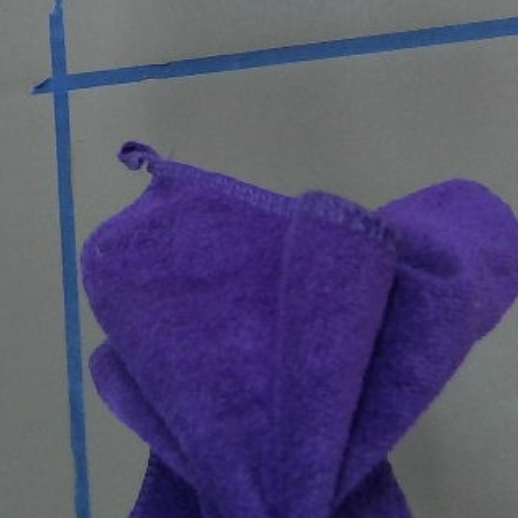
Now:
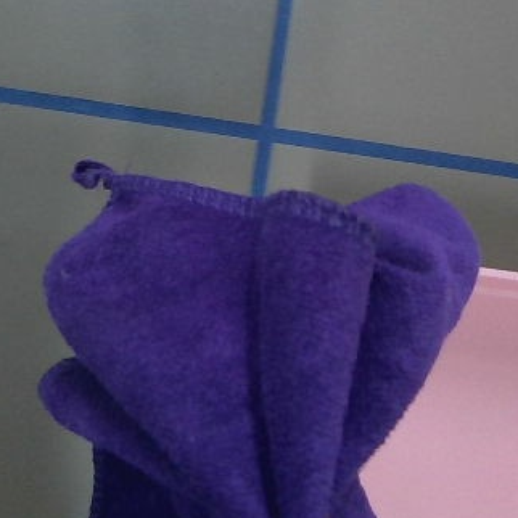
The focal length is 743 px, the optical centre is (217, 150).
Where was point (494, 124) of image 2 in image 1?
out of view
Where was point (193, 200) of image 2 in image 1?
moved
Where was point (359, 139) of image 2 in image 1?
out of view
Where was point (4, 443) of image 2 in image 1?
out of view
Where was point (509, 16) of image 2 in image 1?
out of view
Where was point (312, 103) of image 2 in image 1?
out of view
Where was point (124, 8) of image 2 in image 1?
out of view
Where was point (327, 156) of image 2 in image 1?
out of view
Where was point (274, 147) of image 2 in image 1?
out of view
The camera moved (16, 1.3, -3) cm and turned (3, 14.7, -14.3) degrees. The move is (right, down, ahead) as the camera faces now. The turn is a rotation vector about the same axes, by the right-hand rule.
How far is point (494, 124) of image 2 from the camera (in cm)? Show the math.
Same point in image 1: out of view, so can't triangulate
Depth ≈ 49.6 cm
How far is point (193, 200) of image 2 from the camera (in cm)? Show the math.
Same point in image 1: it moved, so can't triangulate
Depth ≈ 15.7 cm
